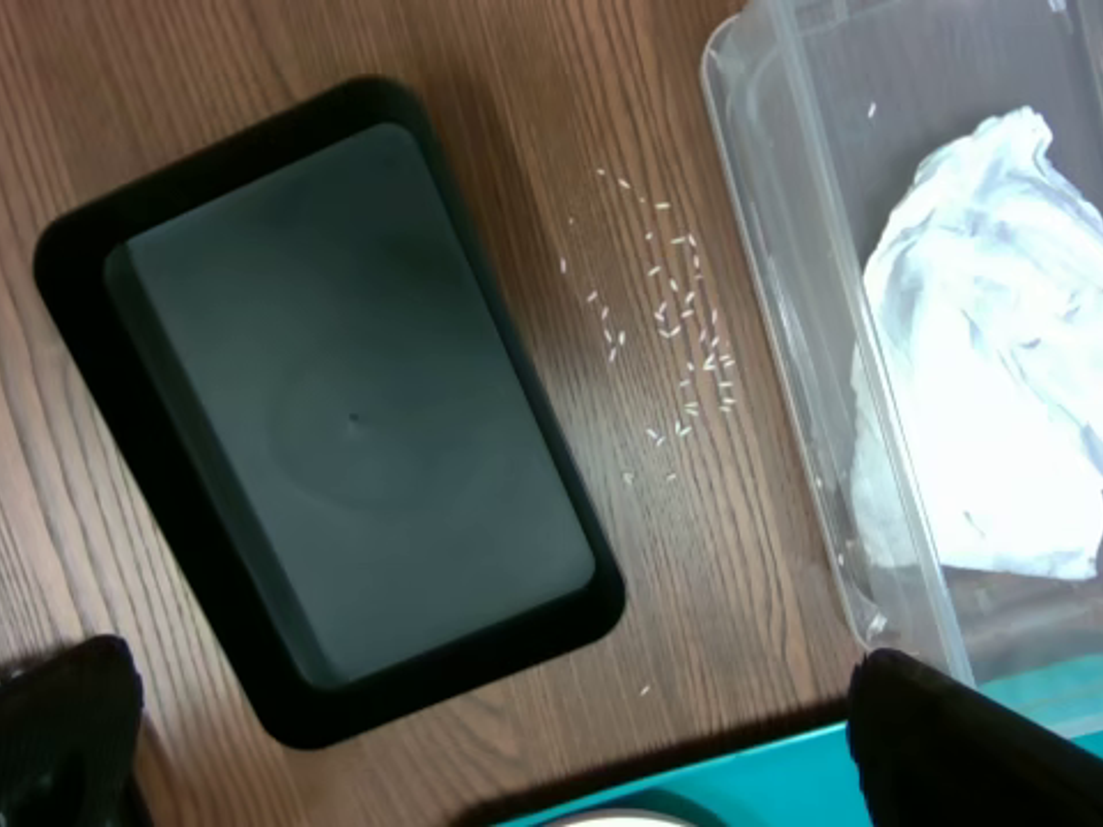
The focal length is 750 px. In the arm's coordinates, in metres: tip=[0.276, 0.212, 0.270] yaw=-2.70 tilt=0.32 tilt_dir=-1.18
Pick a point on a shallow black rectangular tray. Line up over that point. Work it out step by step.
Shallow black rectangular tray: at (315, 710)
Going straight down, the gripper lands at: (487, 408)
Offset right in the image ~ -0.087 m
Offset up in the image ~ -0.158 m
Image right, in the arm's axes = (cos(yaw), sin(yaw)) = (cos(-2.70), sin(-2.70)) = (-0.904, -0.427)
Image up, in the arm's axes = (-sin(yaw), cos(yaw)) = (0.427, -0.904)
Move = offset right * image right + offset up * image up = -0.087 * (-0.904, -0.427) + (-0.158) * (0.427, -0.904) = (0.011, 0.180) m
Goal = tip + move = (0.276, 0.212) + (0.011, 0.180) = (0.287, 0.392) m
Length of the move = sqrt(0.011**2 + 0.180**2) = 0.180 m
Lined up before moving (within 0.02 m)? 0.180 >= 0.02, so no
